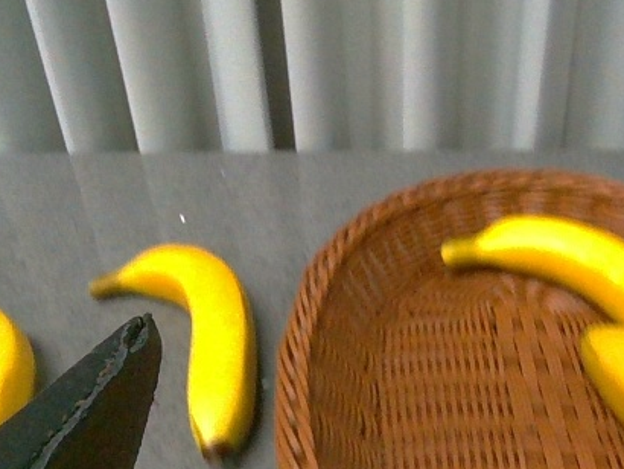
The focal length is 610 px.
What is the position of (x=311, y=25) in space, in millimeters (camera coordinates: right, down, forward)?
(-1, -201, 570)

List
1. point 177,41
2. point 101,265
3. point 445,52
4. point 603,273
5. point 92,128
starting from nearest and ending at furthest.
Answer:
point 603,273
point 101,265
point 445,52
point 177,41
point 92,128

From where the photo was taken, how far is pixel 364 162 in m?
0.599

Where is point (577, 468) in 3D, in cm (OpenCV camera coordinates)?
(12.4, 10.9, 28.4)

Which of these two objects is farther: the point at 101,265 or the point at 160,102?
the point at 160,102

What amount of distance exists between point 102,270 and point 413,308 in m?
0.240

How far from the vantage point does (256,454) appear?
31.8 cm

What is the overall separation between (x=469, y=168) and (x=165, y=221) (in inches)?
11.25

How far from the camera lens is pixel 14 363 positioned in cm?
33.8

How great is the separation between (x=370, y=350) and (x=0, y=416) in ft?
0.629

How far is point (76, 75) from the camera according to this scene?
634 mm

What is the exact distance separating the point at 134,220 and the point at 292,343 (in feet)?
0.934

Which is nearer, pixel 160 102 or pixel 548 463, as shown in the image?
pixel 548 463

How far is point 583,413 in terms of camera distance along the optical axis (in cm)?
30.7

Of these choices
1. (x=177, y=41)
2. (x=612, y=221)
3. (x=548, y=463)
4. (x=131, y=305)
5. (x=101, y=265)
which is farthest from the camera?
(x=177, y=41)

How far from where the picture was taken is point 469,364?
0.342 m

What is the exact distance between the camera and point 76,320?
16.54 inches

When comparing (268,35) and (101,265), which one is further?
(268,35)

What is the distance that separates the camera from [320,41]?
582 millimetres

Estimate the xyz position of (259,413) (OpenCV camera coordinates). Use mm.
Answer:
(-28, 97, 339)

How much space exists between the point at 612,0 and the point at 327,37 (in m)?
0.274

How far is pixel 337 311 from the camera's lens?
1.086ft

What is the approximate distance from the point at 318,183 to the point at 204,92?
0.191m
